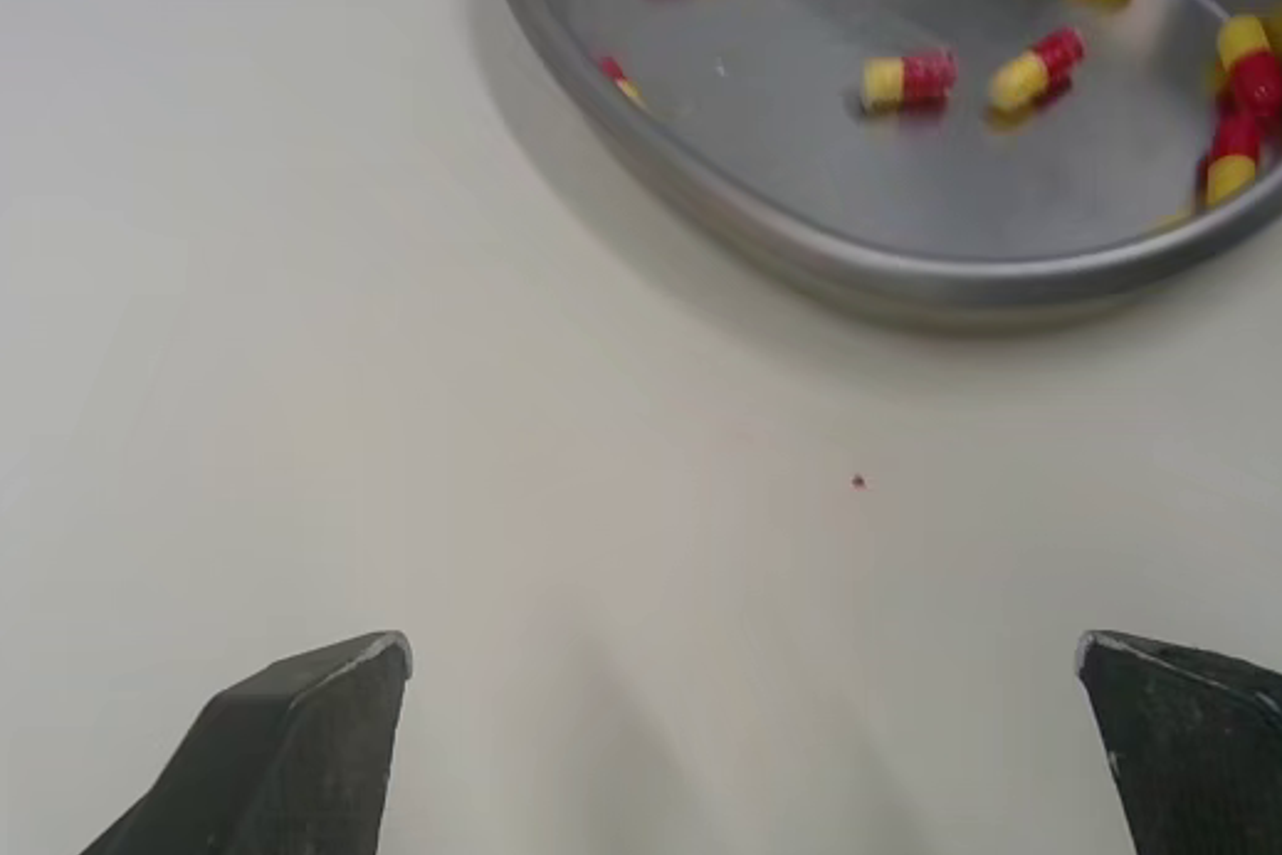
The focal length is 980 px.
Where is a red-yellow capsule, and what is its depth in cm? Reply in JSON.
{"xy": [895, 82], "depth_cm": 17.9}
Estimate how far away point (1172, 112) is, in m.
0.174
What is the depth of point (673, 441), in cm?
16.8
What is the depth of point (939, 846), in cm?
14.1
